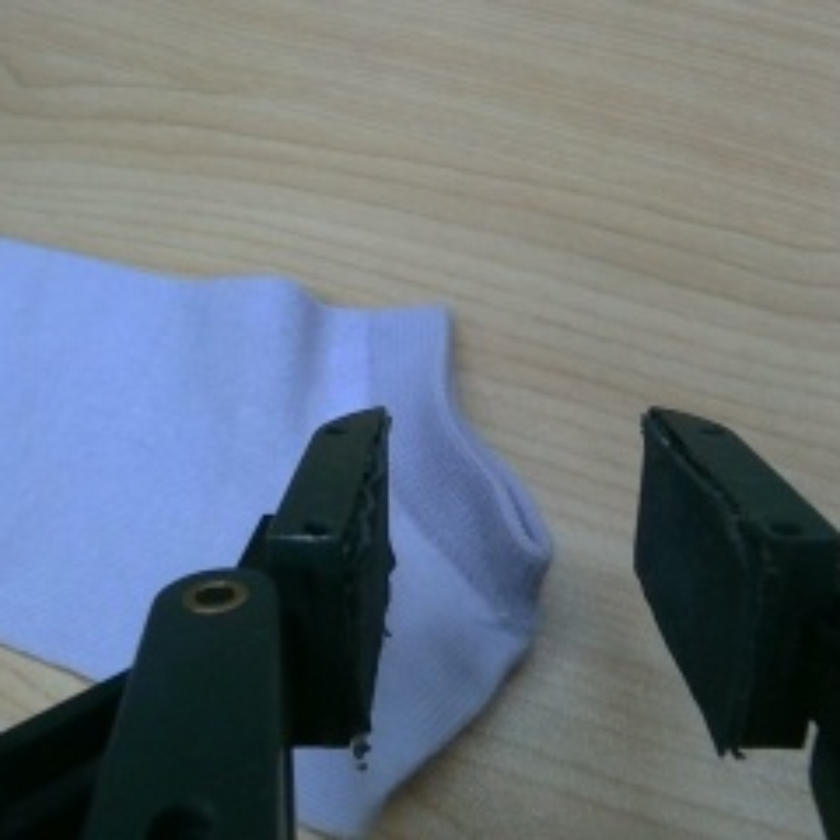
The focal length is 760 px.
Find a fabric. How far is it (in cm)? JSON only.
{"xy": [15, 418], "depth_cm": 15.3}
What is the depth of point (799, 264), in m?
0.160
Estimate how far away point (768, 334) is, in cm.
15.2
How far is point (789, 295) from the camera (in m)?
0.157
